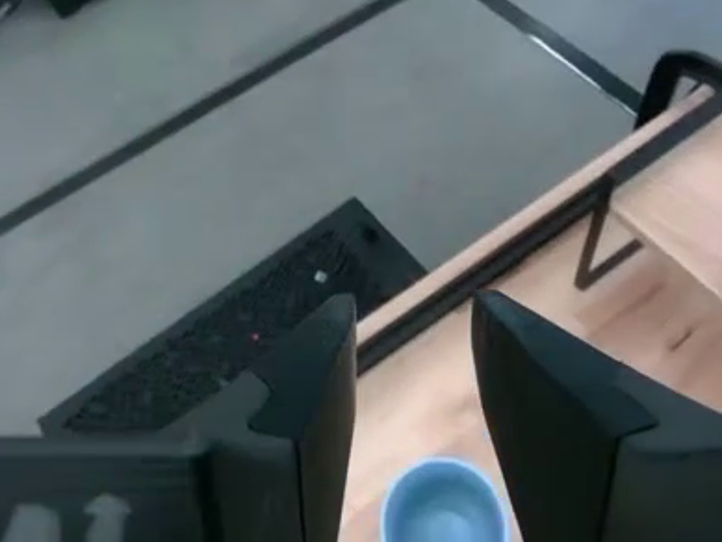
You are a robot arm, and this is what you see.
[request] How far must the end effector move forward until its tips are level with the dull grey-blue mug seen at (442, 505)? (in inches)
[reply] Estimated 10.2 inches.
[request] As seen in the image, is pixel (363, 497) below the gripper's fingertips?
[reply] Yes.
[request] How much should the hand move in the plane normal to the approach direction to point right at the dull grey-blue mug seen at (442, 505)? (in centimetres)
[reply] It's 5.6 centimetres to the right and 31.2 centimetres down in the gripper's frame.
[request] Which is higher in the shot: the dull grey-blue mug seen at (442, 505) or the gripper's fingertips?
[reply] The gripper's fingertips are higher in the shot.
